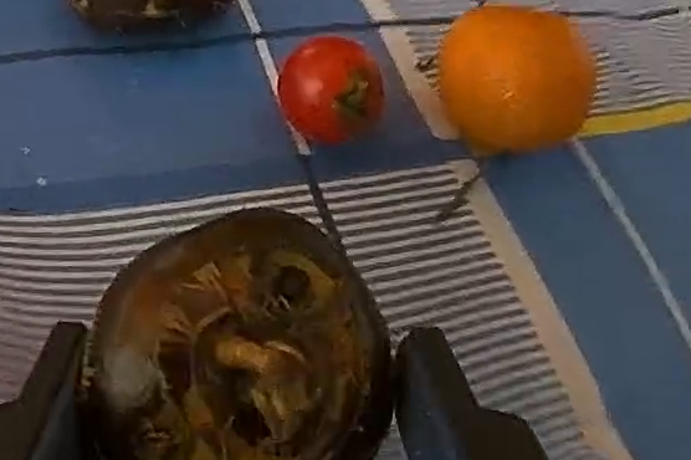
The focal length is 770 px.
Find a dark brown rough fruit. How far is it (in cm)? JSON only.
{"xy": [240, 383], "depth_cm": 10.2}
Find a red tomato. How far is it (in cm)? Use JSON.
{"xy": [329, 87], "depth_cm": 17.3}
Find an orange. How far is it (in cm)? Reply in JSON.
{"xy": [516, 78], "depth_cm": 17.1}
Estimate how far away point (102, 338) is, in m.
0.108
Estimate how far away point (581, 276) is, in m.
0.169
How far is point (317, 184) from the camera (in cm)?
17.9
